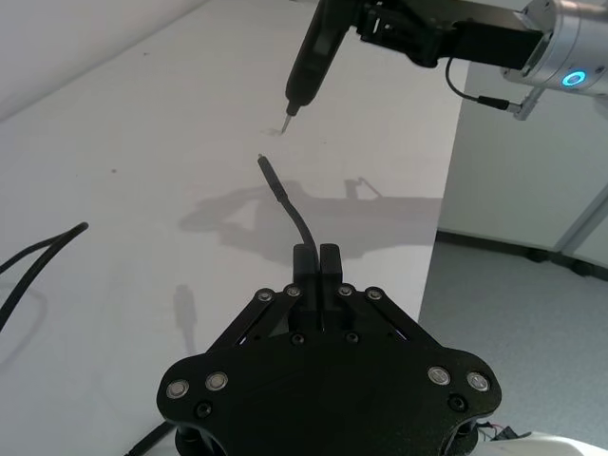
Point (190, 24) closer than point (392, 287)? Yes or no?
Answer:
No.
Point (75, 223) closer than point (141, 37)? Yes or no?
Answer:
Yes.
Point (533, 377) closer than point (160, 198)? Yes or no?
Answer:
No.
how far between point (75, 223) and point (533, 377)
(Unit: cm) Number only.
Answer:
119.3
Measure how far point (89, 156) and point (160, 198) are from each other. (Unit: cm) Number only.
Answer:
11.9
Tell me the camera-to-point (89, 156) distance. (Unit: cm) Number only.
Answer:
43.6
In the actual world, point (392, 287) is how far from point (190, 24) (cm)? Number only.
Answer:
65.1
